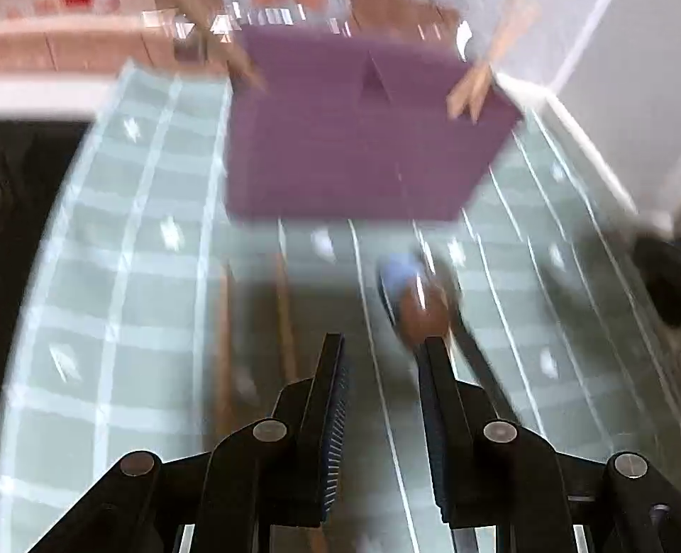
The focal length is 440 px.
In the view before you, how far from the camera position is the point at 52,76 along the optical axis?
0.33 meters

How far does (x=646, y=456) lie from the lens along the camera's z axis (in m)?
0.24

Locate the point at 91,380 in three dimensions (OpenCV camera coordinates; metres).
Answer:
(-0.130, 0.056, 0.196)

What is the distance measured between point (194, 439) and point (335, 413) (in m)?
0.14

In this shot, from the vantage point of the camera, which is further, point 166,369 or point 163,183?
point 163,183

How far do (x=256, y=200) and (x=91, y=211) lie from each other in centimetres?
11.4

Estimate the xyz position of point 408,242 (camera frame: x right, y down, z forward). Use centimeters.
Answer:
(4.9, -2.4, 31.0)

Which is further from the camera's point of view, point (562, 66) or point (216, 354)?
point (562, 66)

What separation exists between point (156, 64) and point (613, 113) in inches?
17.64

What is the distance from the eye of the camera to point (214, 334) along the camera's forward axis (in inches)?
9.24

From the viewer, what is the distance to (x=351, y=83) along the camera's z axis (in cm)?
28.8

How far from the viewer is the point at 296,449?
76mm

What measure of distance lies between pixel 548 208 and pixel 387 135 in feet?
0.71

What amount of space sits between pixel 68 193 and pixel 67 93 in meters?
0.15

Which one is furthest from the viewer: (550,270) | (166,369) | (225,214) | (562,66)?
(562,66)

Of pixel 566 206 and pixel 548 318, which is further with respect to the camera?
pixel 566 206

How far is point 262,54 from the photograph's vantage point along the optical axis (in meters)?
0.26

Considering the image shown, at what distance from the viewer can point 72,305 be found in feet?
0.70

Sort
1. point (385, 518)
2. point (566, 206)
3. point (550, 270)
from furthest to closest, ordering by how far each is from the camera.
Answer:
point (566, 206) > point (550, 270) > point (385, 518)

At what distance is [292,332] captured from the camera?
249 mm

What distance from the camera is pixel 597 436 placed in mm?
244

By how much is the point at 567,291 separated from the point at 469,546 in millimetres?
218

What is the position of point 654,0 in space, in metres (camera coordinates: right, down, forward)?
(0.294, -0.256, 0.269)
